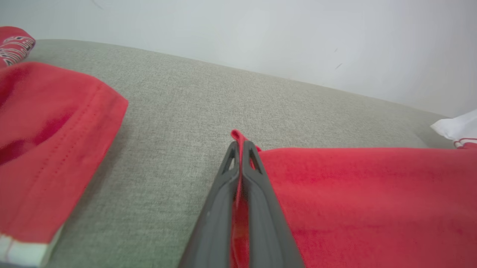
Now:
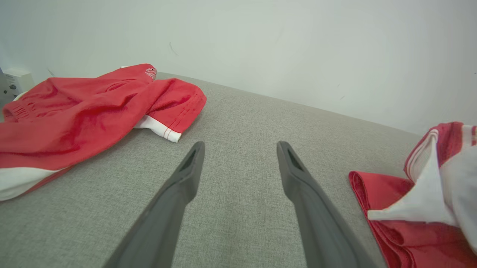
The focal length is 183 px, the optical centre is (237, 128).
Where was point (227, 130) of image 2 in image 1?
[186, 178]
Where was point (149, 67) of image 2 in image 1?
[13, 34]
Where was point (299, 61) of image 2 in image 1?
[287, 16]
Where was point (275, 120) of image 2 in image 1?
[276, 124]
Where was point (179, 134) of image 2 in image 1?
[37, 247]
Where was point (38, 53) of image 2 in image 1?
out of view
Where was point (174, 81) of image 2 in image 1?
[27, 72]
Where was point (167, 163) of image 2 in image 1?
out of view
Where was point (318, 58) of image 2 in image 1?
[313, 13]
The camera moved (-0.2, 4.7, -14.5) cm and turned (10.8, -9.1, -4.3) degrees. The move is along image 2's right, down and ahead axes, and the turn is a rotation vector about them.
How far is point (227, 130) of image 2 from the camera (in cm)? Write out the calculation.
Match in image 1: (186, 178)
Lens distortion: small
With the camera's turn undone = (186, 178) rotated by (-10.8, 9.1, 4.3) degrees = (209, 212)
Disparity in y = 212 - 130 = 82 px
Pixels from centre = 212 - 128 = 84 px
Depth = (focal length * move down - pixels from centre * move ahead) / disparity = (183 * 4.7 - 84 * (-14.5)) / 82 = (860.1 - (-1218)) / 82 = 2078.1 / 82 = 25.3 cm
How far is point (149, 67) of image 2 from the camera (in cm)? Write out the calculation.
Match in image 1: (13, 34)
Lens distortion: too large to triangulate
Depth: about 32.8 cm
